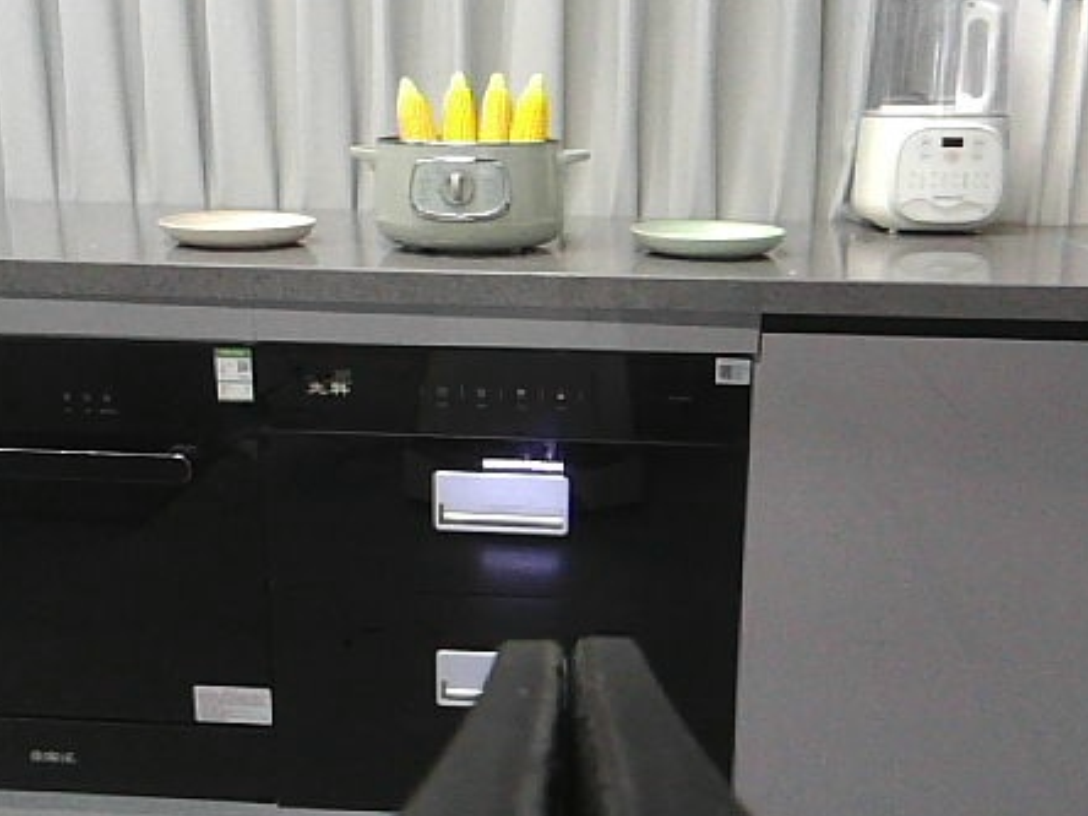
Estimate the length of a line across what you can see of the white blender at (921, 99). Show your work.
Physical size ~ 21.4 cm
Opposite edges: (865, 95), (1004, 105)
Size in pixels = sqrt((1004 - 865)**2 + (105 - 95)**2) = 139 px
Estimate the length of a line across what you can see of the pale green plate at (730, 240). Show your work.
Physical size ~ 18.1 cm
Opposite edges: (635, 240), (782, 240)
Size in pixels = 782 - 635 = 147 px
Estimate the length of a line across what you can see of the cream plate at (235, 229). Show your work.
Physical size ~ 18.2 cm
Opposite edges: (162, 229), (312, 229)
Size in pixels = 312 - 162 = 150 px
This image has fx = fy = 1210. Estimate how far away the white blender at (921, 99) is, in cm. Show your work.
Distance = focal length * physical size / size in pixels = 1210 * 21.4 / 139 = 186.3 cm
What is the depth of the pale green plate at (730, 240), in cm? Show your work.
Distance = focal length * physical size / size in pixels = 1210 * 18.1 / 147 = 149.0 cm
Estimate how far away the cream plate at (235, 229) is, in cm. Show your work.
Distance = focal length * physical size / size in pixels = 1210 * 18.2 / 150 = 146.8 cm
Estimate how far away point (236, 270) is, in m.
1.40
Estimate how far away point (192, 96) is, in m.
1.99
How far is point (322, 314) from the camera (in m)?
1.42
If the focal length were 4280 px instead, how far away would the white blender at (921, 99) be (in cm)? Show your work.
Distance = focal length * physical size / size in pixels = 4280 * 21.4 / 139 = 658.9 cm
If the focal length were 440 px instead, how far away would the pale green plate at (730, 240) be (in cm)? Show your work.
Distance = focal length * physical size / size in pixels = 440 * 18.1 / 147 = 54.2 cm
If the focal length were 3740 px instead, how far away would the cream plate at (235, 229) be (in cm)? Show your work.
Distance = focal length * physical size / size in pixels = 3740 * 18.2 / 150 = 453.8 cm
